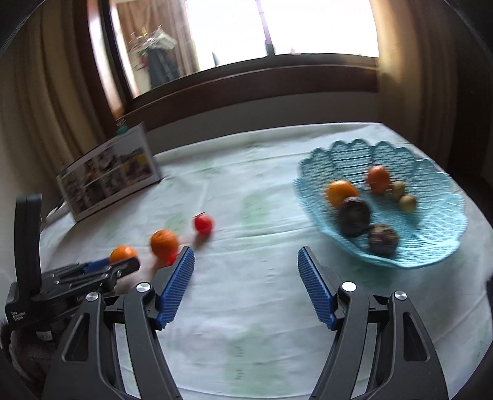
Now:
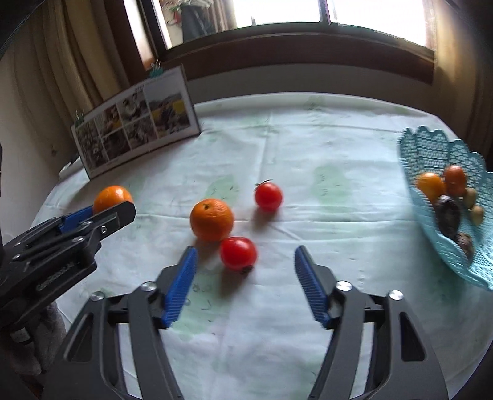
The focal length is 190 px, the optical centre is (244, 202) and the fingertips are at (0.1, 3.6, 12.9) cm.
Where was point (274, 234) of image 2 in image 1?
[207, 250]
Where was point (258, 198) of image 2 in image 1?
[194, 226]
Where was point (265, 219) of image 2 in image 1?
[202, 241]
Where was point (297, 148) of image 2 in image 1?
[231, 184]
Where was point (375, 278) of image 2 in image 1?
[284, 273]
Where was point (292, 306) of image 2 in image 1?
[219, 298]
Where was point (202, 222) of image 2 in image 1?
[155, 246]
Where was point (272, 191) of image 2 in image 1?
[204, 220]
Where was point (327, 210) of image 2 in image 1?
[247, 229]
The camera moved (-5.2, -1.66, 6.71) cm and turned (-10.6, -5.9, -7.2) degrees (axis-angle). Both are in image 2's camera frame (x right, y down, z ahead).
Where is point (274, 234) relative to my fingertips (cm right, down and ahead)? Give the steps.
In image 1: (207, 250)
Lens distortion: small
Without the rotation = (207, 250) rotated by (10.6, 5.9, 7.2) degrees = (224, 210)
Parallax in x = 224 − 274 = -50 px
Pixels from centre = 224 − 244 = -20 px
Depth = (focal length × move right − pixels from centre × move ahead) ÷ parallax = (190 × (-5.2) − (-20) × 6.71) ÷ (-50) = (-988 − (-134.2)) ÷ (-50) = -853.8 ÷ (-50) = 17.1 cm
Right of the camera = (x − centre x) × depth ÷ focal length = (274 − 244) × 17.1 ÷ 190 = 2.7 cm
Down from the camera = (y − centre y) × depth ÷ focal length = (234 − 202) × 17.1 ÷ 190 = 2.9 cm
From the fingertips = (right, down, depth) − fingertips = (2.7, 2.9, 17.1) − (0.1, 3.6, 12.9) = (2.6, -0.7, 4.2) cm
Between the fingers? no
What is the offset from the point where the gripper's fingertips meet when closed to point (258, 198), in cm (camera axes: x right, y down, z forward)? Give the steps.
In image 1: (194, 226)
Lens distortion: small
Without the rotation = (194, 226) rotated by (10.6, 5.9, 7.2) degrees = (214, 186)
Parallax in x = 214 − 258 = -44 px
Pixels from centre = 214 − 244 = -30 px
Depth = (focal length × move right − pixels from centre × move ahead) ÷ parallax = (190 × (-5.2) − (-30) × 6.71) ÷ (-44) = (-988 − (-201.3)) ÷ (-44) = -786.7 ÷ (-44) = 17.9 cm
Right of the camera = (x − centre x) × depth ÷ focal length = (258 − 244) × 17.9 ÷ 190 = 1.3 cm
Down from the camera = (y − centre y) × depth ÷ focal length = (198 − 202) × 17.9 ÷ 190 = -0.4 cm
From the fingertips = (right, down, depth) − fingertips = (1.3, -0.4, 17.9) − (0.1, 3.6, 12.9) = (1.2, -4.0, 5.0) cm
Between the fingers? no
